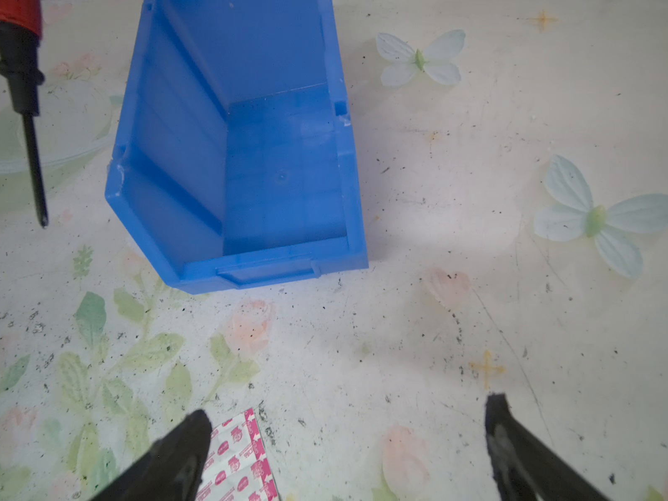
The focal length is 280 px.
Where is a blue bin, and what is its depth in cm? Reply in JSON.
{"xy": [234, 195], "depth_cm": 29.2}
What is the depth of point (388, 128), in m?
0.300
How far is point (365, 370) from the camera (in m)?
0.228
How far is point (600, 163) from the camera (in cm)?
25.9
